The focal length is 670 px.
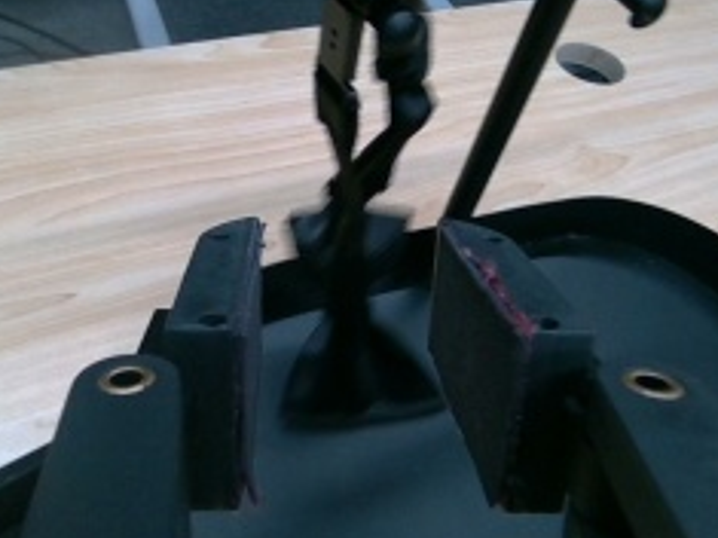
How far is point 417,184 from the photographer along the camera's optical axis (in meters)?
0.370

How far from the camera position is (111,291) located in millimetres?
291

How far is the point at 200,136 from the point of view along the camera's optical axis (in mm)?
363

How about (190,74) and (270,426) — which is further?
(190,74)

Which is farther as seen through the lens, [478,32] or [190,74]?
[478,32]

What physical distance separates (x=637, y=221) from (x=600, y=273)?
0.104 ft

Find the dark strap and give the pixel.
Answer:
(365, 163)

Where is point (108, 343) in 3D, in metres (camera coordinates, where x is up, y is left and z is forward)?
(-0.032, 0.107, 0.276)

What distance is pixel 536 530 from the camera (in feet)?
0.867

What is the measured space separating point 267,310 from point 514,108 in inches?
5.25

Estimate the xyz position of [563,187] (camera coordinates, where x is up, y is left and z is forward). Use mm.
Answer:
(47, -115, 391)

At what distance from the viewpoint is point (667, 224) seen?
0.347m

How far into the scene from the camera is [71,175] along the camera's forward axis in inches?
12.92

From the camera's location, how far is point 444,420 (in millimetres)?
284

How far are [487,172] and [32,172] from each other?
0.744ft

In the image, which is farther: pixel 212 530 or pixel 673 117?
pixel 673 117

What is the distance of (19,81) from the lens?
14.34 inches

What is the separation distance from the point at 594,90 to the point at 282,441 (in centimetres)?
32.8
